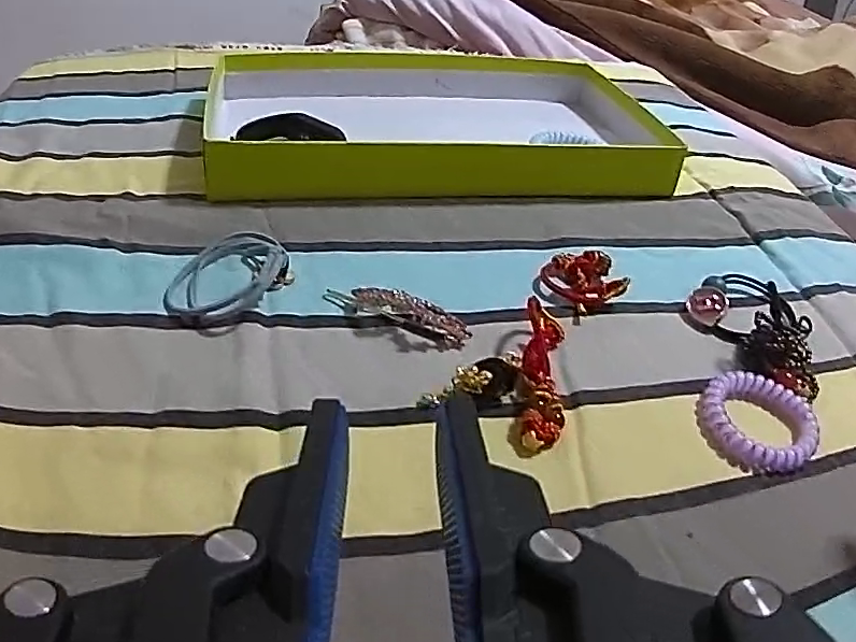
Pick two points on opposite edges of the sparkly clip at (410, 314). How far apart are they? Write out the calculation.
Real span ~ 5.6 cm
Opposite edges: (342, 292), (470, 333)
Span in the image = sqrt((470 - 342)**2 + (333 - 292)**2) = 134 px
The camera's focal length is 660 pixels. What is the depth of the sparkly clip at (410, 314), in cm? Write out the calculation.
Depth = focal length * real span / span in the image = 660 * 5.6 / 134 = 27.6 cm
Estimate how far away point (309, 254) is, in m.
0.302
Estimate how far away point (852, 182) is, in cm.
54.4
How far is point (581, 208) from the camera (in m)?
0.361
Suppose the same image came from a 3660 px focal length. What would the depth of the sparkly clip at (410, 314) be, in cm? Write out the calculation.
Depth = focal length * real span / span in the image = 3660 * 5.6 / 134 = 153.0 cm
